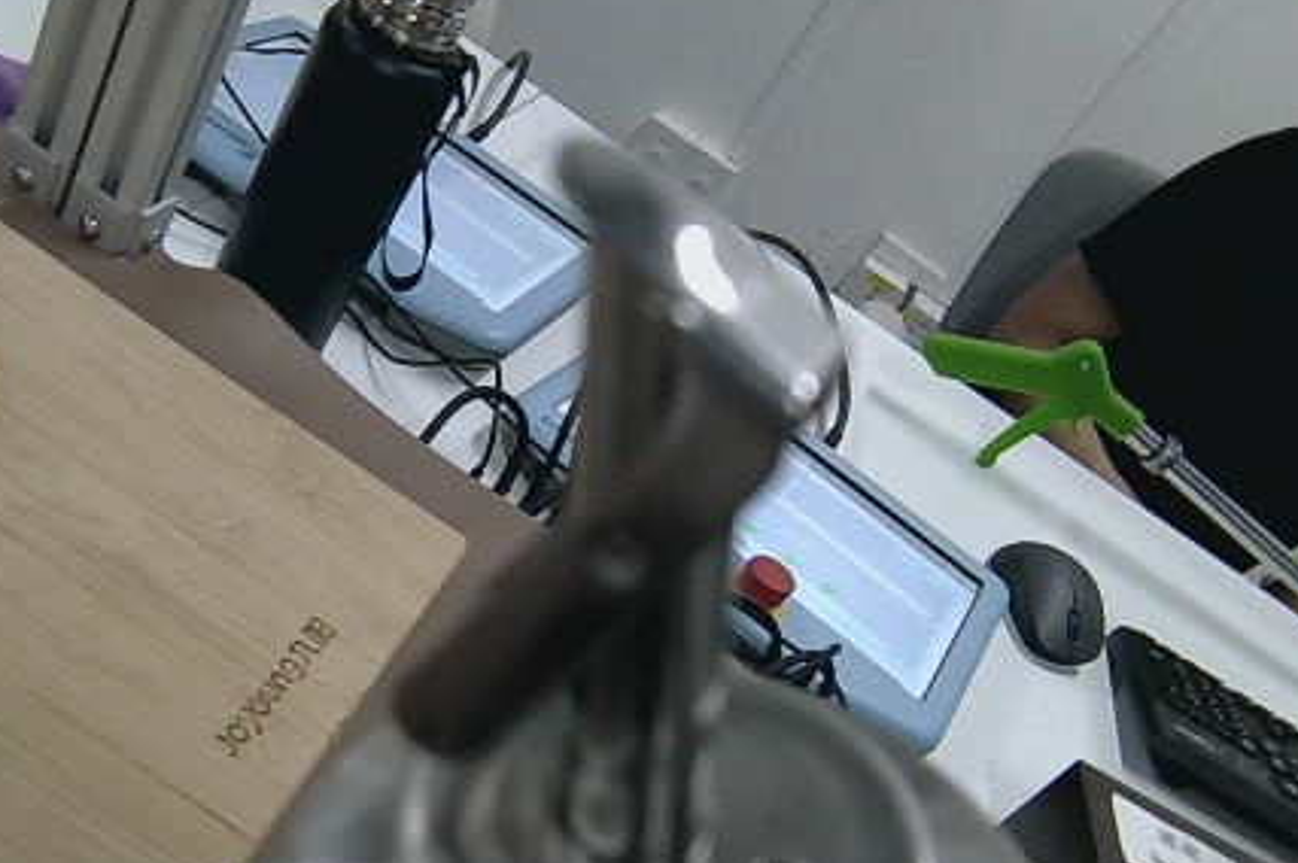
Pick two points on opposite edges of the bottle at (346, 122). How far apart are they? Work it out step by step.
Physical size ≈ 6.9 cm
Edge pixels: (292, 92), (422, 165)
Apparent size = √((422 - 292)² + (165 - 92)²) = 149 px
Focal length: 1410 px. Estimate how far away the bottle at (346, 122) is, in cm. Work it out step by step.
Depth = focal length × physical size / apparent size = 1410 × 6.9 / 149 = 65.3 cm
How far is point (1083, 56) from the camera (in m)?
2.102
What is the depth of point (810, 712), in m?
0.179
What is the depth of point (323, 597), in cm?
47.2
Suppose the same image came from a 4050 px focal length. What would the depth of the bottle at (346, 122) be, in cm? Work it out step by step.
Depth = focal length × physical size / apparent size = 4050 × 6.9 / 149 = 187.6 cm
